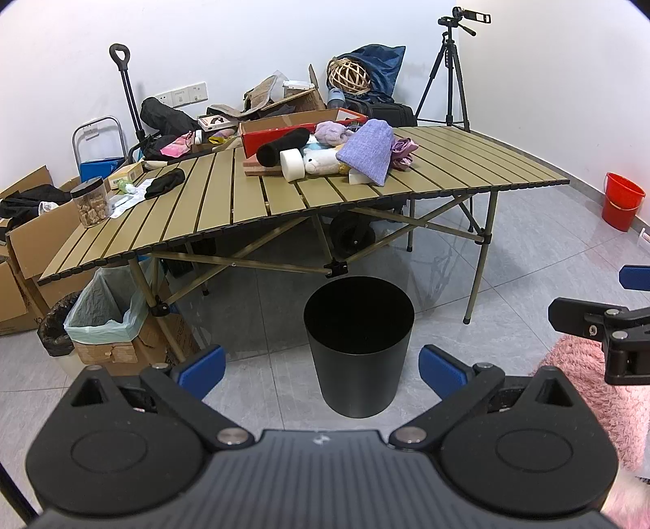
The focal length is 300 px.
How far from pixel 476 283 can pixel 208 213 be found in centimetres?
70.0

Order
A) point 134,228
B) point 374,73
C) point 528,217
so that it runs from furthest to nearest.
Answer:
1. point 528,217
2. point 374,73
3. point 134,228

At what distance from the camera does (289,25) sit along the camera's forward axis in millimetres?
1068

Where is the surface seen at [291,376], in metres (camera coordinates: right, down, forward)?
(-0.083, 0.281, 0.783)

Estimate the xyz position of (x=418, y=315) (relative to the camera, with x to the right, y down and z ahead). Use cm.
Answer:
(30.0, 13.4, 91.7)

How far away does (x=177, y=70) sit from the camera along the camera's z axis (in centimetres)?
105.9

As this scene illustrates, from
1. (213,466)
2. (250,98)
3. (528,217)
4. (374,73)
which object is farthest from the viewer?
(528,217)

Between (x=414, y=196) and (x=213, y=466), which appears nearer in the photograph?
(x=213, y=466)

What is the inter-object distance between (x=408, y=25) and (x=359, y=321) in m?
1.528

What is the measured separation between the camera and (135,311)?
534mm

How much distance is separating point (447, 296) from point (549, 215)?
3.491ft

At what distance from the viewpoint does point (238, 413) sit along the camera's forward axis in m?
0.698

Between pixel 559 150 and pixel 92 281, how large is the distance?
2886 millimetres

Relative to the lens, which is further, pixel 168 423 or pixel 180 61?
pixel 180 61

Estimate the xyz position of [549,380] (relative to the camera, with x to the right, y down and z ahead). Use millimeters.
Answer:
(70, 33, 70)

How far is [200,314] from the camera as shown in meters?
1.004

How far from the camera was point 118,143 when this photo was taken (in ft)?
3.748

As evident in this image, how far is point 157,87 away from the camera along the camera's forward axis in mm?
1077

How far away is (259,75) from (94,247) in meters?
1.158

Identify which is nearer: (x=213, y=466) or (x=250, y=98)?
(x=213, y=466)

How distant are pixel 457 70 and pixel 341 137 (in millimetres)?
1013

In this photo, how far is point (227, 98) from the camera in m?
1.216

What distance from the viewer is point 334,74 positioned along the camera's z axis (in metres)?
1.162
